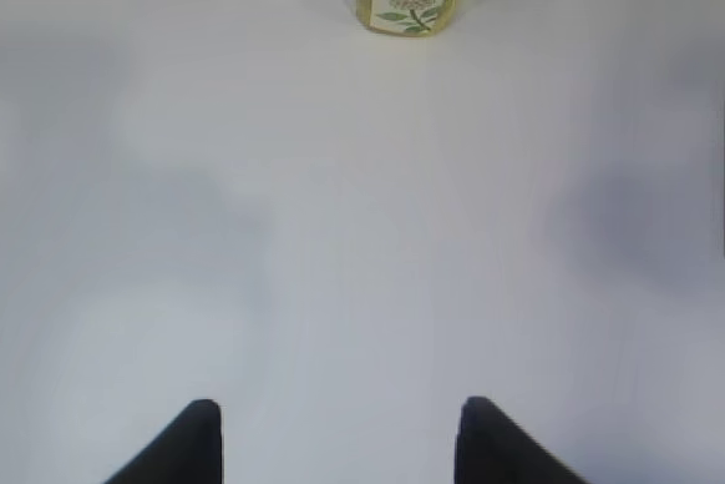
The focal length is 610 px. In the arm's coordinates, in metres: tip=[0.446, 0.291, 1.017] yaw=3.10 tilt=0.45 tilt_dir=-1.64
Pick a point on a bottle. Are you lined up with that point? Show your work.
Bottle: pixel (396, 18)
Going straight down, the gripper lands at: (326, 369)
Error right in the picture: about 0.039 m
Error up in the picture: about 0.207 m
Picture right, in the arm's axes = (cos(yaw), sin(yaw)) = (cos(3.10), sin(3.10)) = (-0.999, 0.042)
Picture up, in the arm's axes = (-sin(yaw), cos(yaw)) = (-0.042, -0.999)
Move = error right * picture right + error up * picture up = 0.039 * (-0.999, 0.042) + 0.207 * (-0.042, -0.999) = (-0.048, -0.205) m
New position = tip + move = (0.446, 0.291) + (-0.048, -0.205) = (0.398, 0.086) m
Distance to move = sqrt((-0.048)^2 + (-0.205)^2) = 0.211 m
Lined up (within 0.02 m)? 0.211 >= 0.02, so no
